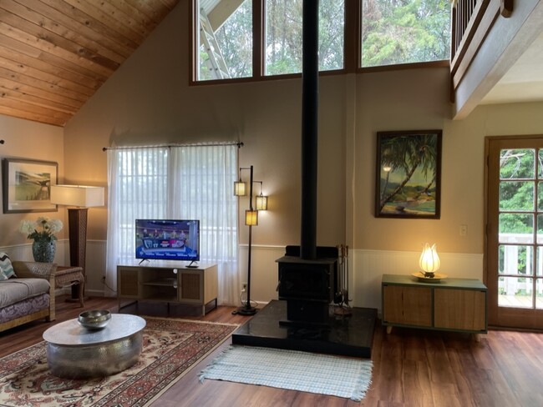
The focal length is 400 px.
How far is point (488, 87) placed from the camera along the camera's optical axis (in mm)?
3139

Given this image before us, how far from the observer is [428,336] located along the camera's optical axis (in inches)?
158

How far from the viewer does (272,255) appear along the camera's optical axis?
4.95 meters

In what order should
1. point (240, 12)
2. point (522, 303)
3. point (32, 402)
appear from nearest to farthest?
point (32, 402), point (522, 303), point (240, 12)

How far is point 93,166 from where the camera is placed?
5.60 metres

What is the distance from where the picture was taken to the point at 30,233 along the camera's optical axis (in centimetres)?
491

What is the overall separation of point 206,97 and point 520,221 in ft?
12.8

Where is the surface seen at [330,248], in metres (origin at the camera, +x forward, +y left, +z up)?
(4.06, -0.60, -0.45)

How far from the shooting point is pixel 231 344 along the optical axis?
12.2 feet

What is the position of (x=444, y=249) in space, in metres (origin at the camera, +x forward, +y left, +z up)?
(4.41, -1.91, -0.51)

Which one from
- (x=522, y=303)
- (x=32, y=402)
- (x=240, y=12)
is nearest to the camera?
(x=32, y=402)

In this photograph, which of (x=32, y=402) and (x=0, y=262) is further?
(x=0, y=262)

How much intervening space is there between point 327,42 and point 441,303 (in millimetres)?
3219

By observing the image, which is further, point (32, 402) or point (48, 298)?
point (48, 298)

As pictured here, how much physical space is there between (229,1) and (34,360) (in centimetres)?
457

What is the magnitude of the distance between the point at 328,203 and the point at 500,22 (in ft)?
8.81

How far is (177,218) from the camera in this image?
5191 mm

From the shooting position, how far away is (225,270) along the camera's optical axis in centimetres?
504

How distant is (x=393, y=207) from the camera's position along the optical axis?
4.51 m

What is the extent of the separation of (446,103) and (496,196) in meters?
1.15

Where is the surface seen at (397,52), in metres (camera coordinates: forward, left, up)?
(4.59, -1.44, 1.73)

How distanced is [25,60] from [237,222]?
2976 millimetres

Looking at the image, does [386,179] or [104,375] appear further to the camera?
[386,179]
